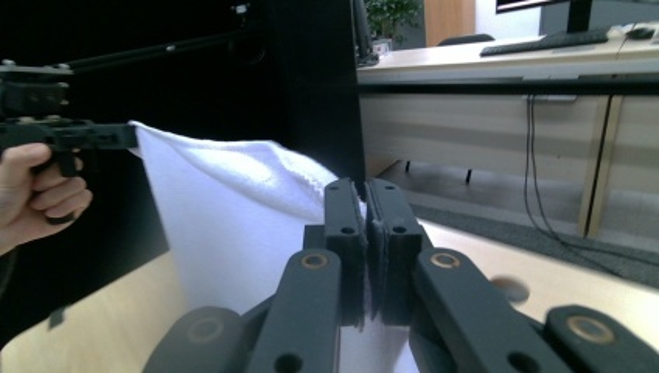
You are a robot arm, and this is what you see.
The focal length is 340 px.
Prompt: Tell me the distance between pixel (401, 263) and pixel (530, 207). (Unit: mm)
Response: 1856 mm

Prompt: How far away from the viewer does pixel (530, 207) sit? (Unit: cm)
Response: 165.1 cm

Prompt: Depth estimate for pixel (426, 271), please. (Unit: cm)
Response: 6.6 cm

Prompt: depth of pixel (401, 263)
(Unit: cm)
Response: 7.7 cm

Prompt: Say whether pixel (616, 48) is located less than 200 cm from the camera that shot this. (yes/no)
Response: yes

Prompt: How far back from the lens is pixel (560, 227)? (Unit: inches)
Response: 58.0 in

